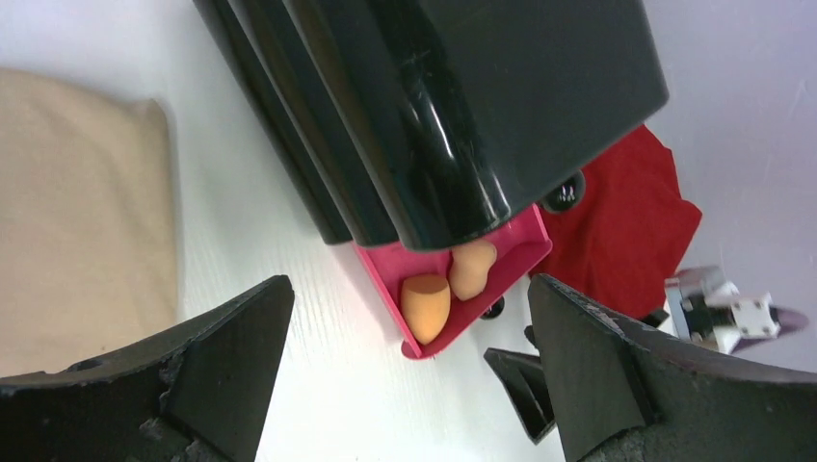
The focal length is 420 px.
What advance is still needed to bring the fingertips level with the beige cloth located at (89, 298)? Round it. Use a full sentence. For the fingertips to be even with the beige cloth located at (89, 298), the arm must advance 4 centimetres.
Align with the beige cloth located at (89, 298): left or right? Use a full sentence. Compared with the jaws, the beige cloth located at (89, 298) is off to the left.
